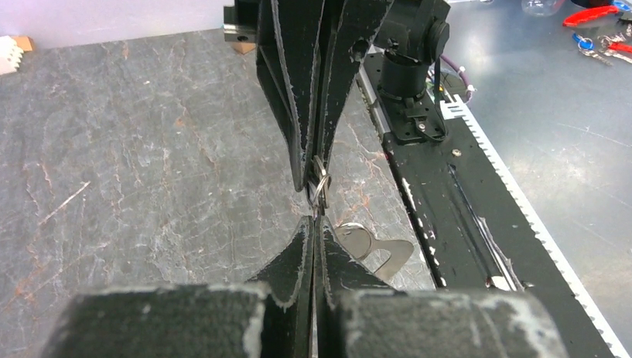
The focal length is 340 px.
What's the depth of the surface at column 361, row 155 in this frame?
The depth is 16.6 in.
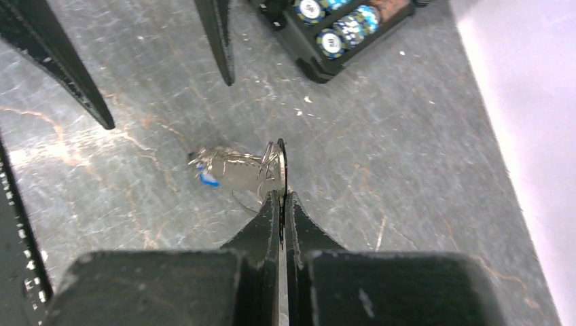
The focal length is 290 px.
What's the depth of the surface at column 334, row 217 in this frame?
The depth is 16.3 in.
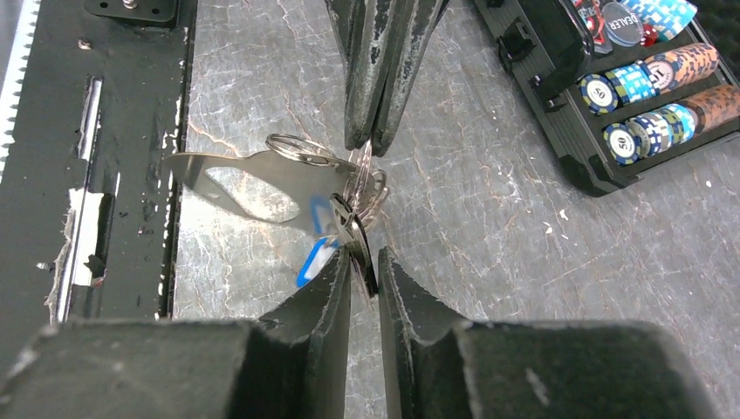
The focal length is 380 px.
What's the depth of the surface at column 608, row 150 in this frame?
The depth is 13.0 in.
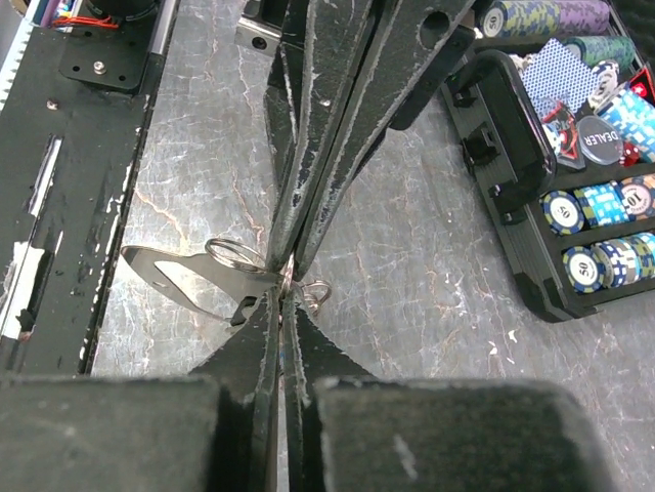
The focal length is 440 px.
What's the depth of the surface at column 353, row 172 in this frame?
The depth is 5.2 in.
